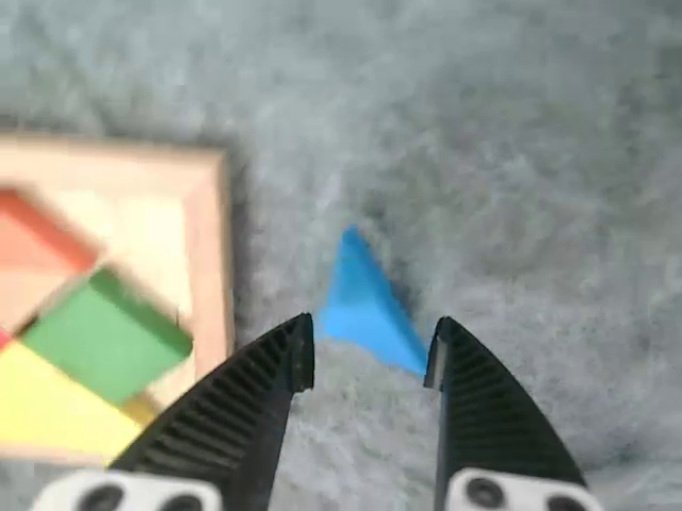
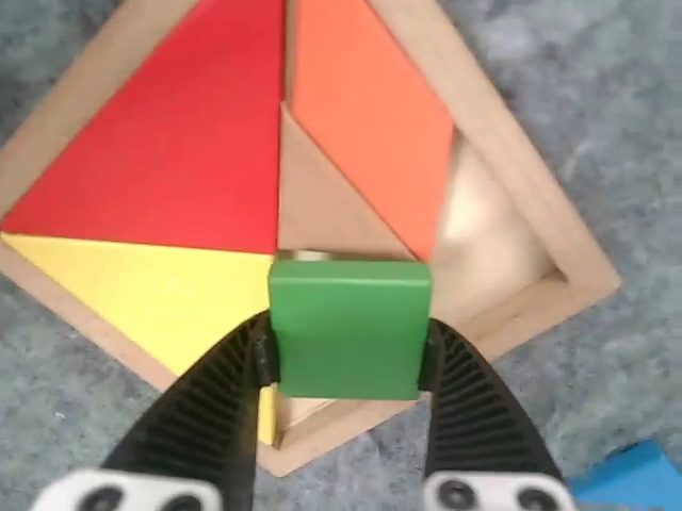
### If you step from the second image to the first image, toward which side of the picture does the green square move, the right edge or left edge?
left edge

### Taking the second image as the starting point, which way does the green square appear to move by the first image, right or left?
left

